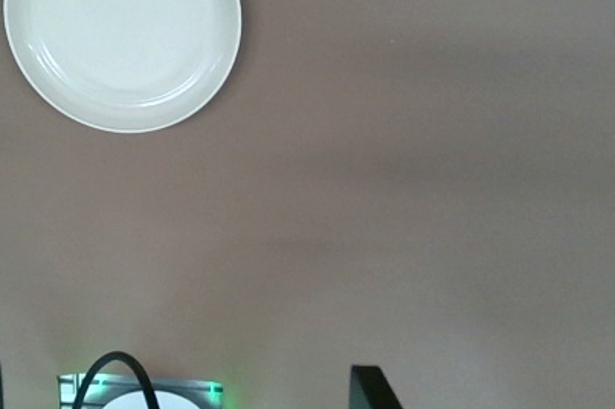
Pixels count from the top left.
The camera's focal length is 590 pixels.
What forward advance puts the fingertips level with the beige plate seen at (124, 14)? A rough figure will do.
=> 15 in
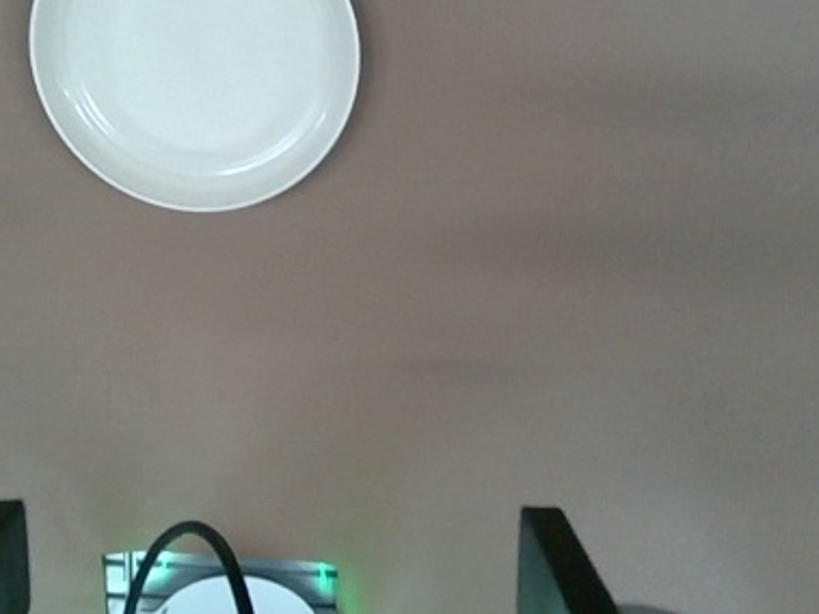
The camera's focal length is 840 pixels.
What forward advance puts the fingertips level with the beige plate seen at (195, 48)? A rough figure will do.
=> 15 in
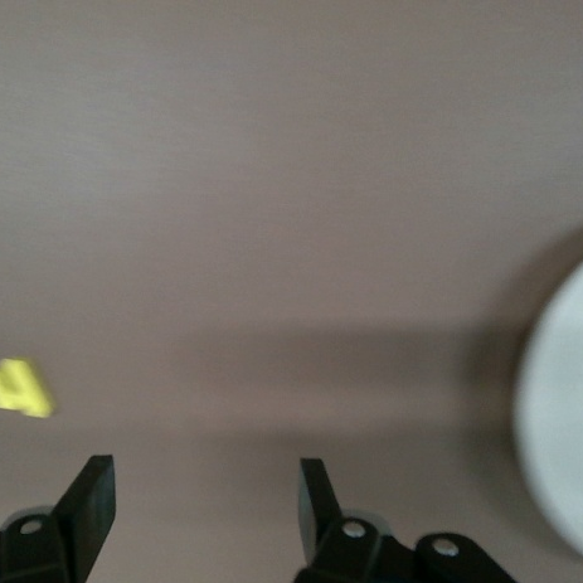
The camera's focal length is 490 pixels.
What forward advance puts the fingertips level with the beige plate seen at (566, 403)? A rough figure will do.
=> 3 in
